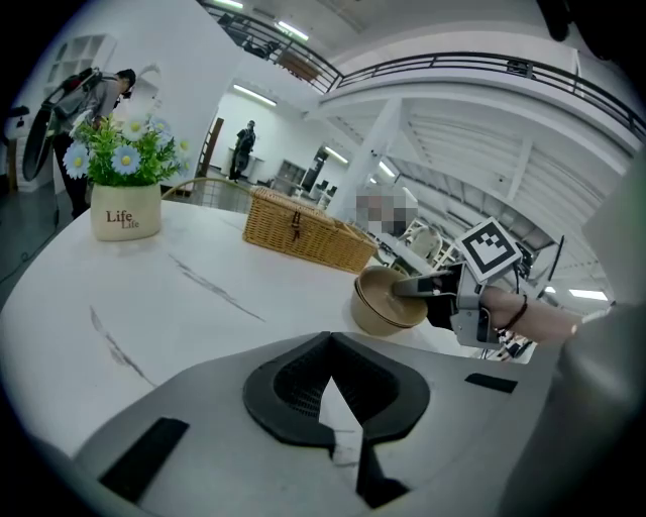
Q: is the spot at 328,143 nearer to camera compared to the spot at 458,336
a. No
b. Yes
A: a. No
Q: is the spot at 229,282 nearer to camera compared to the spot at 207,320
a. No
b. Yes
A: a. No
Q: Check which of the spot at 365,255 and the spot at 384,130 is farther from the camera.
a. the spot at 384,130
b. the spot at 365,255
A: a. the spot at 384,130
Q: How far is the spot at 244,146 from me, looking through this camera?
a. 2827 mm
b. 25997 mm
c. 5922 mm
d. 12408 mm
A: a. 2827 mm
